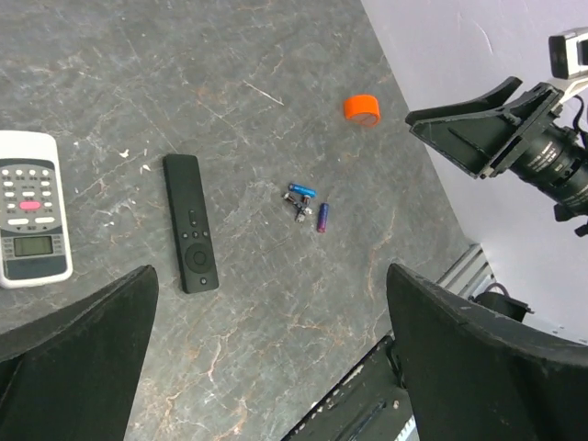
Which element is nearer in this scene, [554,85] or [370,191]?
[554,85]

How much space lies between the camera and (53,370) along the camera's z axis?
0.248 ft

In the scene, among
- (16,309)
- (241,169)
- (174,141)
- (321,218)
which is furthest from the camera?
(321,218)

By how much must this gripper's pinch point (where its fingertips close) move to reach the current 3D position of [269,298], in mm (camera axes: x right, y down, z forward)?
(-20, 73, 323)

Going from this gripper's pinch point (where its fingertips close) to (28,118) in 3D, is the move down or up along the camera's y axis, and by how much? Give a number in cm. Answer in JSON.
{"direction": "up", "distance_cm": 11.2}

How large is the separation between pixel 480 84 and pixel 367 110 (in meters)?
0.257

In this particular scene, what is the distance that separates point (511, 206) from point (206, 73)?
24.65 inches

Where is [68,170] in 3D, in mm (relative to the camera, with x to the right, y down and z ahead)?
(-211, -47, 360)

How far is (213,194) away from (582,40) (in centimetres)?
39.0

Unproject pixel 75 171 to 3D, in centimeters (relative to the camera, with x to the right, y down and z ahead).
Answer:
(-20.6, -4.6, 36.4)

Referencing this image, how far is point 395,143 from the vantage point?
2.446ft

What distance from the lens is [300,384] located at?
469 mm

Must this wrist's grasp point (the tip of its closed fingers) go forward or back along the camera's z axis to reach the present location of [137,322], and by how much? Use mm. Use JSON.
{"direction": "back", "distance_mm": 26}

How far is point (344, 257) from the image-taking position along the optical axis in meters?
0.575

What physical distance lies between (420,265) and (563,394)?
66.1 cm

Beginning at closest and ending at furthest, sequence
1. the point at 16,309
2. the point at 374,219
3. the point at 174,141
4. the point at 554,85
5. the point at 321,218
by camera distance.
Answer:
the point at 16,309
the point at 554,85
the point at 174,141
the point at 321,218
the point at 374,219

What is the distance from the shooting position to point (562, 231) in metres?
0.747

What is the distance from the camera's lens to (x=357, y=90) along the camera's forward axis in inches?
27.90

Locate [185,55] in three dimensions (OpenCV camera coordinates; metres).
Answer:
(-0.134, -0.203, 0.482)

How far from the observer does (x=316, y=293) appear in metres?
0.522

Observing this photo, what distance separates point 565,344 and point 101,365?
0.104 metres

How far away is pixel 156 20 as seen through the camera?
46.7 centimetres

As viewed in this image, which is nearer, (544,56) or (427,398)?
(427,398)

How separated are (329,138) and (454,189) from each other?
1.163ft

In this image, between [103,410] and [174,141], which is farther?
[174,141]

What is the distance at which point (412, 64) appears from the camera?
81.6cm

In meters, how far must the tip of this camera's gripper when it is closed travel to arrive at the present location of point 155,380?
0.279
